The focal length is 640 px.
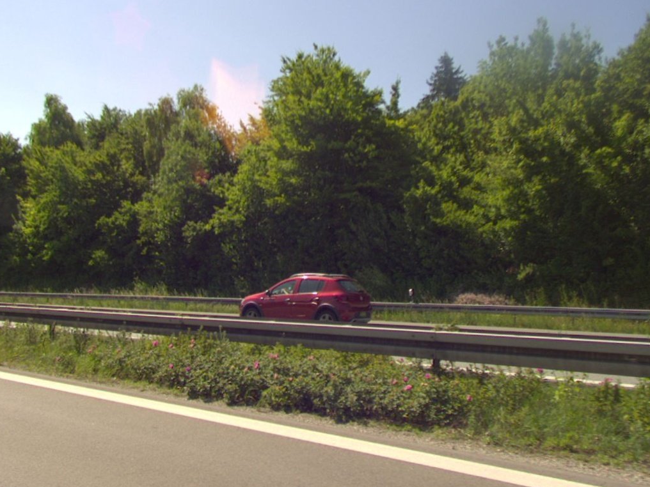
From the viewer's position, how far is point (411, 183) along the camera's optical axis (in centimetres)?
3439

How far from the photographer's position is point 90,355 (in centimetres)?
1070

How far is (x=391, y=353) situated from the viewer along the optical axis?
743 centimetres

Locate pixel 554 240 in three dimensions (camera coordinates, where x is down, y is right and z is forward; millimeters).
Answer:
(-91, 9492, 28263)

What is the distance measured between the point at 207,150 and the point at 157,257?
9042mm

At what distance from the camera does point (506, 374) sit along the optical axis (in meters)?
7.80

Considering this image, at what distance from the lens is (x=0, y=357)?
10238 millimetres

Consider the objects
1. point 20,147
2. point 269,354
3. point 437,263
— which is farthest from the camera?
point 20,147

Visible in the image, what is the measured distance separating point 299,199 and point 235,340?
91.0ft

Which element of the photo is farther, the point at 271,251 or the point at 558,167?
the point at 271,251

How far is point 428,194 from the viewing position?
31749 millimetres

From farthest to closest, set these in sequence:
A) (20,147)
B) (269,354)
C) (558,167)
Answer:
(20,147)
(558,167)
(269,354)

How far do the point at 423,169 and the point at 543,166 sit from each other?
864 centimetres

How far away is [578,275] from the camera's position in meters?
27.4

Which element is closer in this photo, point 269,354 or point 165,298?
point 269,354

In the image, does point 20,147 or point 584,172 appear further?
point 20,147

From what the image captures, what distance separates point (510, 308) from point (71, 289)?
3503 centimetres

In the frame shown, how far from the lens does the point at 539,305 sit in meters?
28.0

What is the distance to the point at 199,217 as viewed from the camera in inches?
1622

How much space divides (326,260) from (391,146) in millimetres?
7460

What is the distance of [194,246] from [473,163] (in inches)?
675

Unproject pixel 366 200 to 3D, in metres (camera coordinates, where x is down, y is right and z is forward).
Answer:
(-2.15, 2.07, 34.05)

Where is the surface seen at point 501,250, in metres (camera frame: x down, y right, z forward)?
(0.32, 7.85, 30.16)
